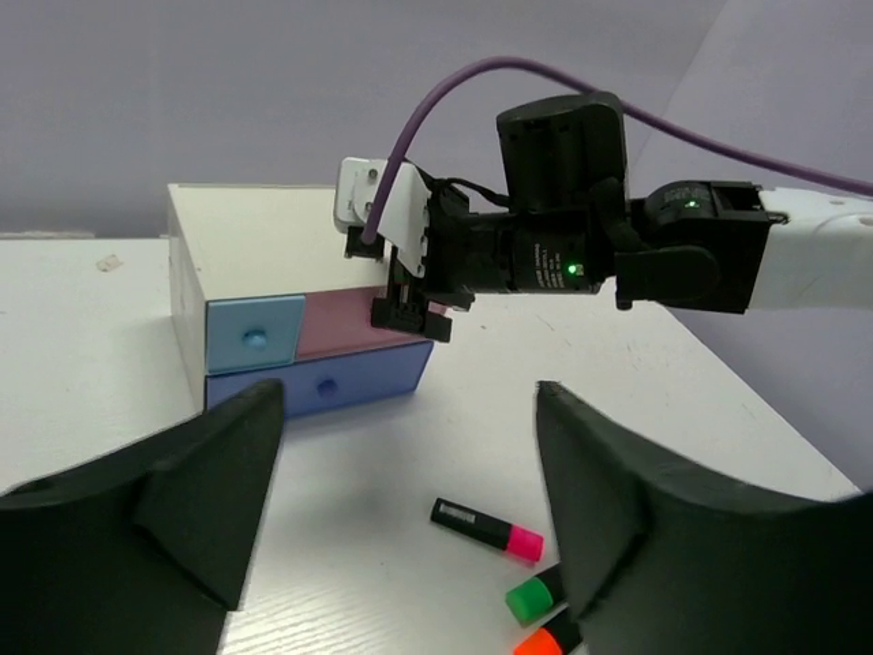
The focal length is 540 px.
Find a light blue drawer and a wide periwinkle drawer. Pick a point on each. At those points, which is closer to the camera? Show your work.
Light blue drawer: at (253, 333), depth ≈ 42.7 cm
Wide periwinkle drawer: at (319, 385), depth ≈ 51.9 cm
Depths: 42.7 < 51.9
Answer: light blue drawer
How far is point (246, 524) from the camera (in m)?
0.12
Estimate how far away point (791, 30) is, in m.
0.76
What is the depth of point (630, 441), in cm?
9.7
